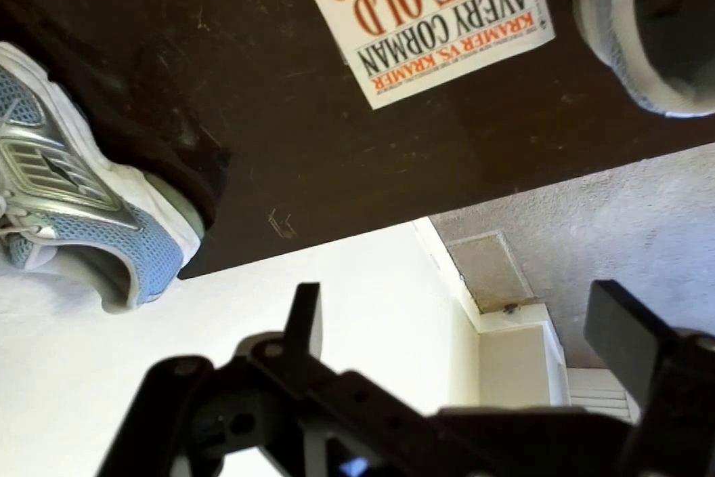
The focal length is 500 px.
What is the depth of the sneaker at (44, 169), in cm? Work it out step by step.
Physical size ≈ 12.5 cm
Edge pixels: (1, 257), (75, 107)
Size in the image = √((75 - 1)² + (257 - 107)²) = 167 px
Distance = focal length · physical size / size in the image = 500 · 12.5 / 167 = 37.4 cm
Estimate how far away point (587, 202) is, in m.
1.36
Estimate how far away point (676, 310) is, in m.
1.62
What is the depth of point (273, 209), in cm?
44.2
